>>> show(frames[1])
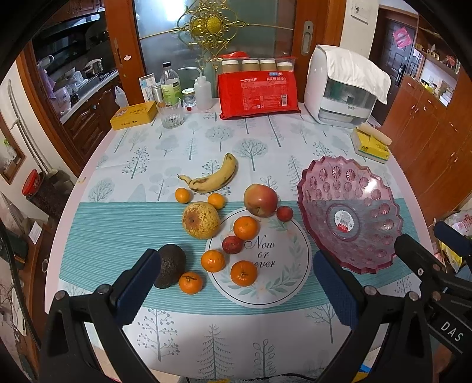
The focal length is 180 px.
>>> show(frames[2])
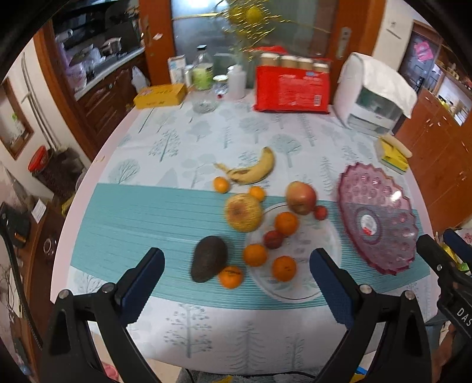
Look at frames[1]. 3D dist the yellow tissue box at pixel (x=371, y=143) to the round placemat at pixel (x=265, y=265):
52 cm
